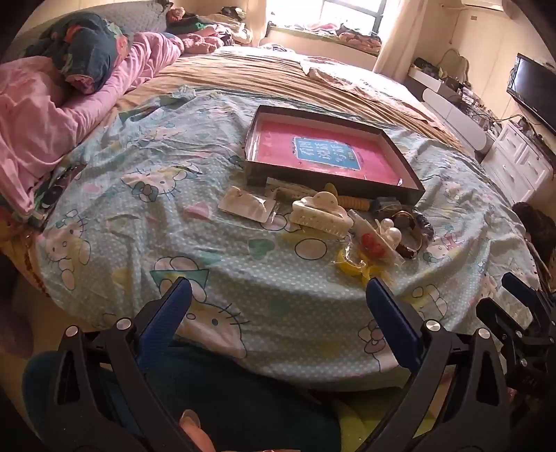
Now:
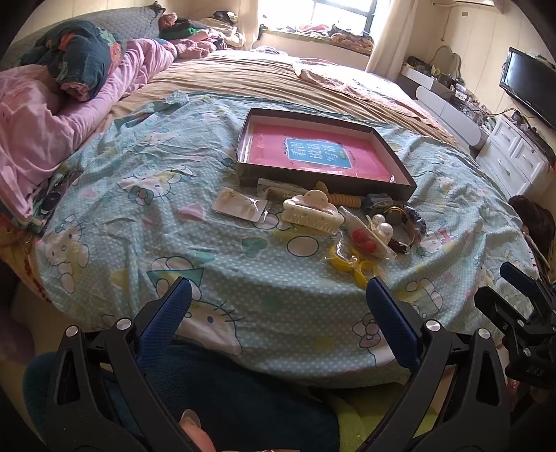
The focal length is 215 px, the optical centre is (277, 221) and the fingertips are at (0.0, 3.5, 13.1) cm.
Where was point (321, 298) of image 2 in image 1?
[329, 303]
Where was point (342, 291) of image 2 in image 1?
[349, 296]
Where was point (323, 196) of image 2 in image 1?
[332, 198]
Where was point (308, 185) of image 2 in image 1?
[317, 186]
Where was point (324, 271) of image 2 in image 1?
[331, 275]
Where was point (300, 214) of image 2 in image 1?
[309, 215]
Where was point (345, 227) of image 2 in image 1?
[354, 231]
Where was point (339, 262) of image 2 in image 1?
[348, 266]
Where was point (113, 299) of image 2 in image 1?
[115, 298]
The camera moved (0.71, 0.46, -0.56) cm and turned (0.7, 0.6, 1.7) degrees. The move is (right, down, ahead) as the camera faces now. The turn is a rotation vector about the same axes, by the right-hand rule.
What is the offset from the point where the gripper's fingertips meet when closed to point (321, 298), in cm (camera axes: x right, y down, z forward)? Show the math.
In image 1: (329, 303)
Lens distortion: small
Corrected for the turn = (329, 303) rotated by (-0.7, -0.6, -1.7) degrees = (329, 304)
Parallax in x = 329 − 321 = 8 px, too small to triangulate
Estimated depth ≈ 20.0 cm
Right of the camera ≈ 4.4 cm
Down from the camera ≈ 7.6 cm
From the fingertips = (right, down, depth) − fingertips = (4.4, 7.6, 20.0) − (0.0, 3.5, 13.1) = (4.4, 4.1, 6.9) cm
Would closing now pinch that exact spot? no
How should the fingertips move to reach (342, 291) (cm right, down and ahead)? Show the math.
In image 1: (349, 296)
Lens distortion: small
Corrected for the turn = (349, 296) rotated by (-0.7, -0.6, -1.7) degrees = (349, 297)
Parallax in x = 349 − 342 = 7 px, too small to triangulate
Estimated depth ≈ 20.3 cm
Right of the camera ≈ 6.6 cm
Down from the camera ≈ 7.0 cm
From the fingertips = (right, down, depth) − fingertips = (6.6, 7.0, 20.3) − (0.0, 3.5, 13.1) = (6.6, 3.5, 7.2) cm
Would closing now pinch that exact spot? no
